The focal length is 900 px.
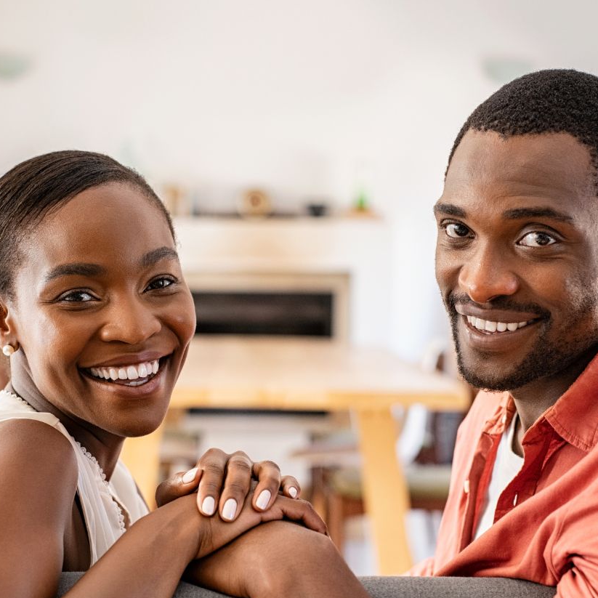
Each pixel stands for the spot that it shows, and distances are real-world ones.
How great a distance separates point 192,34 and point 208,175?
1.00 m

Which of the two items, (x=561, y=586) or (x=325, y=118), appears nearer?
(x=561, y=586)

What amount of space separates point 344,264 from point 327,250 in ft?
0.51

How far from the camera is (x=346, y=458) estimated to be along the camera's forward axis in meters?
3.34

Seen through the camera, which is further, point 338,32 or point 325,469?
point 338,32

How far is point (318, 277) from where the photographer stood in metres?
6.52

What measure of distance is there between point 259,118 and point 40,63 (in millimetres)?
1603

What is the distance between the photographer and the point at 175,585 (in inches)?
34.8

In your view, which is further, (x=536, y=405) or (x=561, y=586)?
(x=536, y=405)

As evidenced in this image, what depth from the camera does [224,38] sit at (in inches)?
258

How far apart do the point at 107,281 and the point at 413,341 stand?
552cm

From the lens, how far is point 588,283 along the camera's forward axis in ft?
3.49

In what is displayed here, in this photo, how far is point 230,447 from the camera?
19.4 feet

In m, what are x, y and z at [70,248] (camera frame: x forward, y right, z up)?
(1.06, -0.27, 0.06)

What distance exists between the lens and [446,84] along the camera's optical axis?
647cm

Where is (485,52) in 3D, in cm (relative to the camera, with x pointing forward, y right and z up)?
(640, 132, 174)

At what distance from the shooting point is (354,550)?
4.02 meters

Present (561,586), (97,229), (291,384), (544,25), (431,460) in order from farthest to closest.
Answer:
(544,25) → (431,460) → (291,384) → (97,229) → (561,586)

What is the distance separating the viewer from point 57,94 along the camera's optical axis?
652 centimetres

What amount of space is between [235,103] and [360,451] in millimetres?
4011

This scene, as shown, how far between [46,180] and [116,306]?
17 cm

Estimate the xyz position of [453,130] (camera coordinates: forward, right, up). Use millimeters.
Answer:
(6591, 1124, 1228)

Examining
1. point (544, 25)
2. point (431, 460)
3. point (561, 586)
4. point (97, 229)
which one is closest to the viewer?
point (561, 586)
